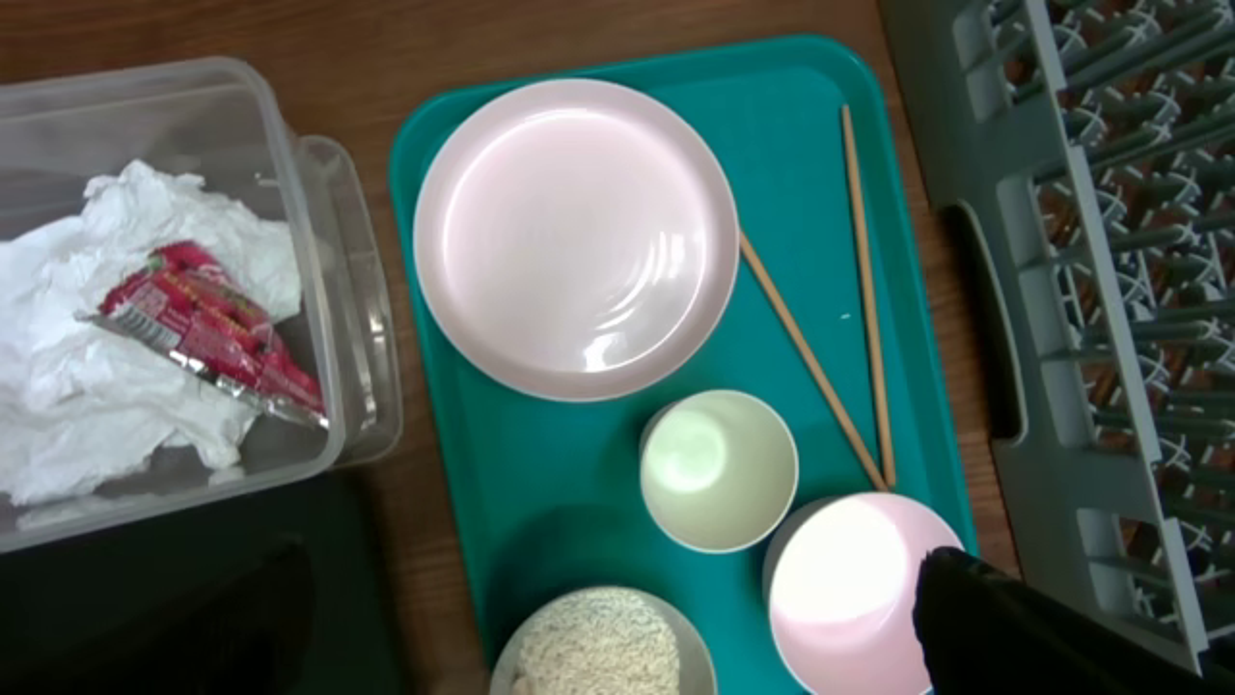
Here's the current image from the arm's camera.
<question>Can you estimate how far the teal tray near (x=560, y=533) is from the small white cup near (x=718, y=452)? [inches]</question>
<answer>4.2 inches</answer>
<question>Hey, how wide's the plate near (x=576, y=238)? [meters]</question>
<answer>0.185 meters</answer>
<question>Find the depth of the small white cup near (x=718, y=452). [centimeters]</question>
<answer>37.5 centimeters</answer>
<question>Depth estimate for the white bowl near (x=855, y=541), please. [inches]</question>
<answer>15.1 inches</answer>
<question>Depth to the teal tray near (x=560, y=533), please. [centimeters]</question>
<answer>37.2 centimeters</answer>
